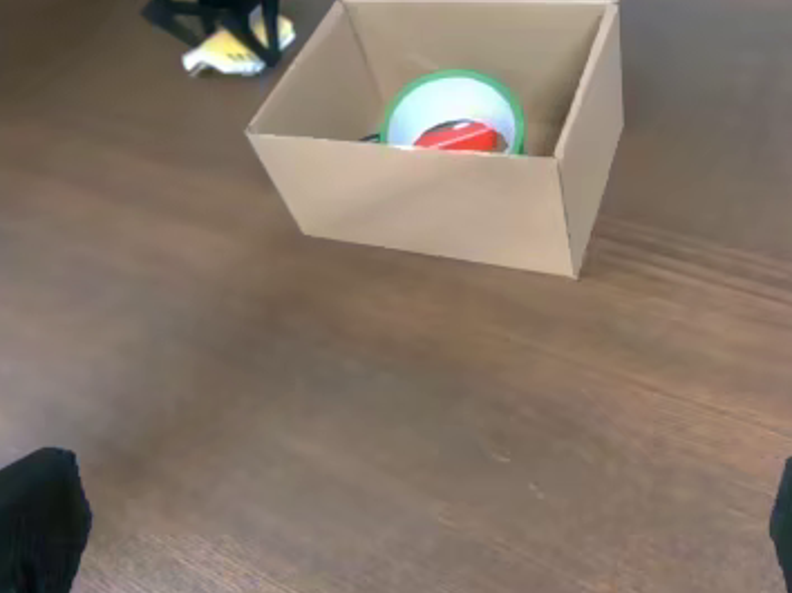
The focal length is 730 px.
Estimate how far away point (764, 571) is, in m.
0.308
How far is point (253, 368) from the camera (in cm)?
44.1
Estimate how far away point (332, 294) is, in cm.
46.4
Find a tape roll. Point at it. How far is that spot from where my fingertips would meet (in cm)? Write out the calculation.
Where the fingertips would meet: pixel (430, 485), depth ≈ 9.5 cm
Tape roll: pixel (446, 97), depth ≈ 46.9 cm
Forward = object depth - fingertip depth = 46.9 - 9.5 = 37.4 cm
Right of the fingertips ≈ 0.9 cm
Down from the fingertips ≈ -11.3 cm
Straight-line distance = sqrt(forward^2 + right^2 + down^2) = sqrt(37.4^2 + 0.9^2 + (-11.3)^2) = 39.1 cm
